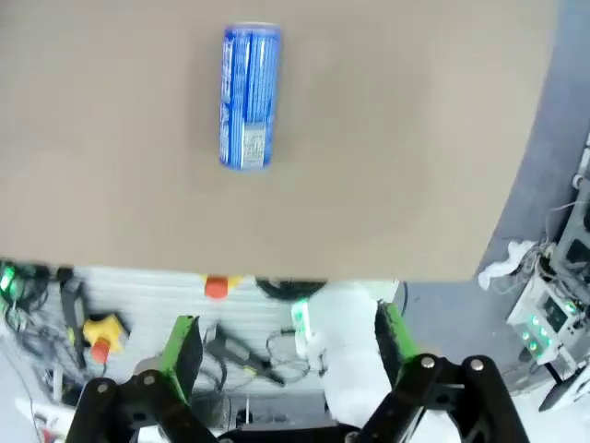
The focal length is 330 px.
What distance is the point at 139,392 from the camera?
0.299 feet

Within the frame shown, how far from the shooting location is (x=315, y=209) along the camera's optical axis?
1.319 ft

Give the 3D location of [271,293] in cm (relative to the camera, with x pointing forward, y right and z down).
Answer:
(59.2, -4.2, 11.9)

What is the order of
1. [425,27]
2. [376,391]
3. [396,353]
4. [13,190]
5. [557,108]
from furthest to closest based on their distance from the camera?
[557,108] > [376,391] > [13,190] > [425,27] > [396,353]

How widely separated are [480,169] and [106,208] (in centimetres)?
48.9

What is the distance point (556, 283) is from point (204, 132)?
226.8 cm

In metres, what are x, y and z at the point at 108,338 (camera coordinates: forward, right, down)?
(0.599, -0.392, 0.234)

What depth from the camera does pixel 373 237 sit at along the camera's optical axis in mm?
432

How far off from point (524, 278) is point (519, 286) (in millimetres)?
74

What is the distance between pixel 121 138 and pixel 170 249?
0.155 m

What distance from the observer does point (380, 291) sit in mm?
643

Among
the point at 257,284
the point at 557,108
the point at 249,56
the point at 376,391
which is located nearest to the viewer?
the point at 249,56

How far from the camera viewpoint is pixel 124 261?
16.39 inches

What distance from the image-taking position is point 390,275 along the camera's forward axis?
18.52 inches

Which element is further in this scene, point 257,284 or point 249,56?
point 257,284

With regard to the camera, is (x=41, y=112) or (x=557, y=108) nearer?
(x=41, y=112)

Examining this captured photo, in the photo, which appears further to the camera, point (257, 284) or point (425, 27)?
point (257, 284)

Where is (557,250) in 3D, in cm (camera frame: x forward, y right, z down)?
(160.1, 162.2, 14.7)

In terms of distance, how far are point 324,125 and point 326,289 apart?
346 millimetres

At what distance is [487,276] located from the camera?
1.753 meters

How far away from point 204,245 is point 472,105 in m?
0.380

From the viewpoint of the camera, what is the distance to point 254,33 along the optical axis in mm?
250

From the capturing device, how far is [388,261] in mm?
457
